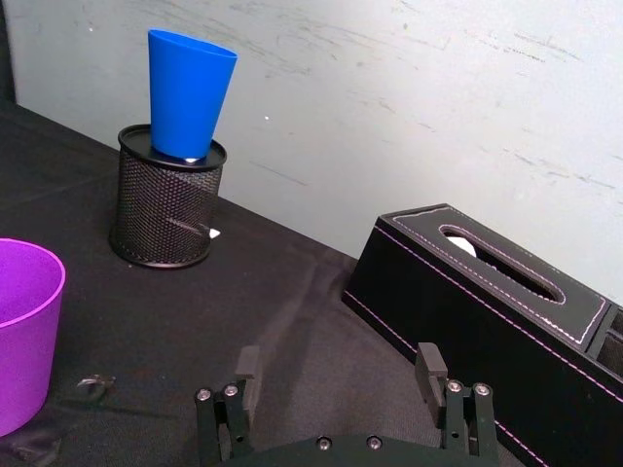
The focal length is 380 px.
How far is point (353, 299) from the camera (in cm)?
36.0
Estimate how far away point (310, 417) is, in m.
0.249
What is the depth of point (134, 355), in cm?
24.6
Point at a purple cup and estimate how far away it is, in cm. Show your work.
Position in the image: (31, 271)
Endpoints: (32, 244), (32, 416)
Apparent size = 416 − 244 = 172 px
Real size ≈ 8.7 cm
Depth = focal length × real size / apparent size = 380 × 8.7 / 172 = 19.2 cm
